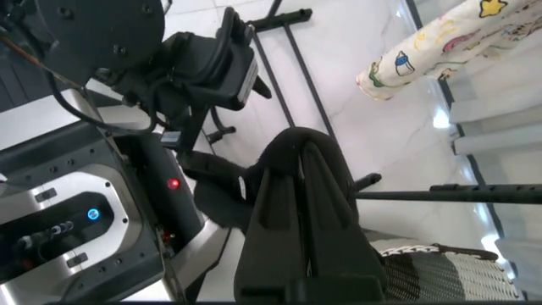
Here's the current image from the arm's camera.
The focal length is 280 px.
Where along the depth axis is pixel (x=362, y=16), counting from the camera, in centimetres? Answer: Roughly 121 cm.
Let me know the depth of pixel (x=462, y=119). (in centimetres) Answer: Roughly 120 cm.
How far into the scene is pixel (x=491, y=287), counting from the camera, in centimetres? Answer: Roughly 70 cm.
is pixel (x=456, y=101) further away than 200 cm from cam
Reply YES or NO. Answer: NO.
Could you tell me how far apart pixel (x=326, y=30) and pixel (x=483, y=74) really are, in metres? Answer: Roughly 0.69 m.
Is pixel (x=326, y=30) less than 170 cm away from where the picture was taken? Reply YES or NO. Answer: YES.
